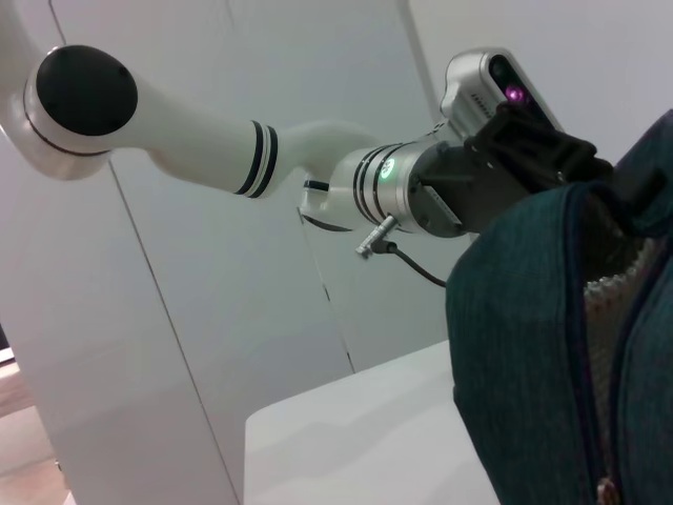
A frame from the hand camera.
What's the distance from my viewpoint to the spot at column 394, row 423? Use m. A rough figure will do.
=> 0.56 meters
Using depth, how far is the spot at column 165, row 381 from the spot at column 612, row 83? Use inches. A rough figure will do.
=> 46 inches
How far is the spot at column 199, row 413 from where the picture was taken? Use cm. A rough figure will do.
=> 153 centimeters
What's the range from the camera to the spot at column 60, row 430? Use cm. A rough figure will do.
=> 152 centimeters
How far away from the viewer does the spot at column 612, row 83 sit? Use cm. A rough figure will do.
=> 81 centimeters
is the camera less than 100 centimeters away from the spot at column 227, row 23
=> No
